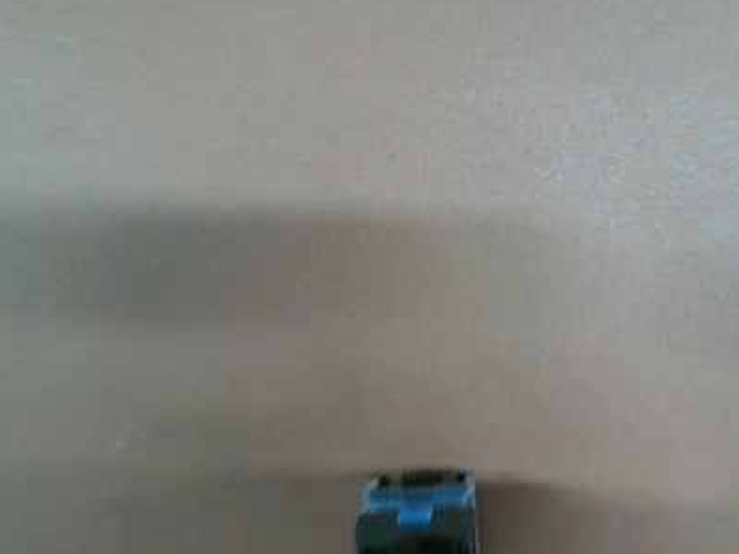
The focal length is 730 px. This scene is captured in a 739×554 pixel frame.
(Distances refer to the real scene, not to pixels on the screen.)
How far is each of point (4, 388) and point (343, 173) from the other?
11.5 centimetres

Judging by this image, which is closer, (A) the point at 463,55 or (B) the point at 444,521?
(B) the point at 444,521

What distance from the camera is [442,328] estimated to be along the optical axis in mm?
204

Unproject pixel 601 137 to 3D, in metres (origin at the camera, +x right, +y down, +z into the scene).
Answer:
(0.063, -0.038, 0.193)

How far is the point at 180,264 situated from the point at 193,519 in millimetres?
75

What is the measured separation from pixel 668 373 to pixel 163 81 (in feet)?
0.527

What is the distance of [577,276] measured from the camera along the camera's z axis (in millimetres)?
198

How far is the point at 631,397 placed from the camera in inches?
7.88

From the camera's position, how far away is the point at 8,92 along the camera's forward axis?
20.8 centimetres

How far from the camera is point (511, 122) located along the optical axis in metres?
0.195

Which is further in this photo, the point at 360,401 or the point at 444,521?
the point at 360,401

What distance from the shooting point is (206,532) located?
8.61 inches

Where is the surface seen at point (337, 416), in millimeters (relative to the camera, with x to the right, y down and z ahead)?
(-9, 40, 210)

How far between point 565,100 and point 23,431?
0.180 meters

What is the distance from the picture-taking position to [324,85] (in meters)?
0.199

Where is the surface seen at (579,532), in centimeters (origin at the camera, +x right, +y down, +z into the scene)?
(6.2, 7.6, 20.7)

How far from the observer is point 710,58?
0.613 feet

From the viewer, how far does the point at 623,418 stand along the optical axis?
0.660 feet

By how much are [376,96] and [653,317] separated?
9.8 centimetres

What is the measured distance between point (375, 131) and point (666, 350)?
0.335 ft

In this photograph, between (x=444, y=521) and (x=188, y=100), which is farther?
(x=188, y=100)
